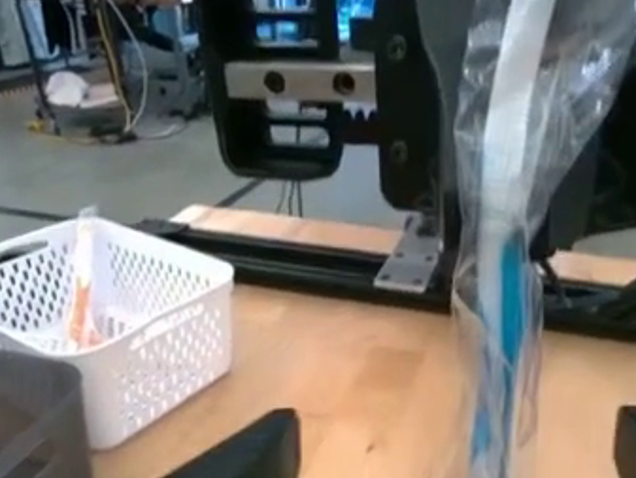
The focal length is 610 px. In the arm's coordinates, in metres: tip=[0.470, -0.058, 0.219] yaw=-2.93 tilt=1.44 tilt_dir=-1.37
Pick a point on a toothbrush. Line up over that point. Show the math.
Toothbrush: pixel (508, 157)
Going straight down, the gripper lands at: (454, 428)
Error right in the picture ≈ 0.005 m
Error up in the picture ≈ 0.003 m
Picture right, in the arm's axes = (cos(yaw), sin(yaw)) = (cos(-2.93), sin(-2.93)) = (-0.978, -0.210)
Picture up, in the arm's axes = (-sin(yaw), cos(yaw)) = (0.210, -0.978)
Move = error right × picture right + error up × picture up = 0.005 × (-0.978, -0.210) + 0.003 × (0.210, -0.978) = (-0.004, -0.004) m
New position = tip + move = (0.470, -0.058) + (-0.004, -0.004) = (0.466, -0.062) m
Distance to move = √((-0.004)² + (-0.004)²) = 0.006 m
Lined up to begin with (within 0.02 m)? 0.006 < 0.02, so yes
